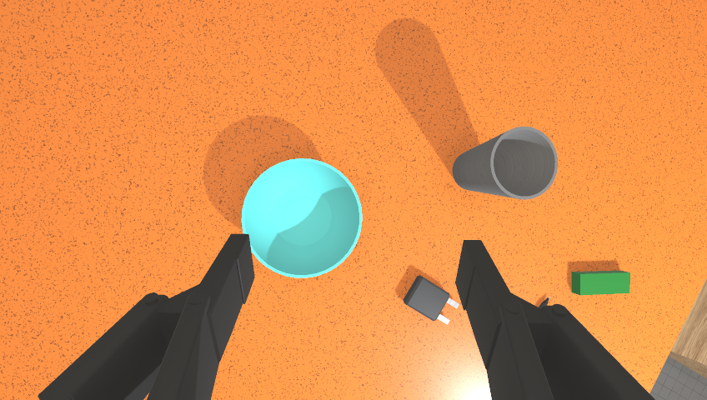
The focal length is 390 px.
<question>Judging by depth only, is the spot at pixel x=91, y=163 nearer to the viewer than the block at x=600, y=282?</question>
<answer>Yes</answer>
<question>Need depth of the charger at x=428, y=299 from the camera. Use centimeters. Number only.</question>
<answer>45.0</answer>
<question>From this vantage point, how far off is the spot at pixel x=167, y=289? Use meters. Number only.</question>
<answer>0.421</answer>
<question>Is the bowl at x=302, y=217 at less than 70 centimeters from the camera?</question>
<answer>Yes</answer>
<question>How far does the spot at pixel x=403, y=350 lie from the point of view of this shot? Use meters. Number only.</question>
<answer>0.462</answer>
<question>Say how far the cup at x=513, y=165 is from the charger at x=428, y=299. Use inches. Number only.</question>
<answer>7.1</answer>
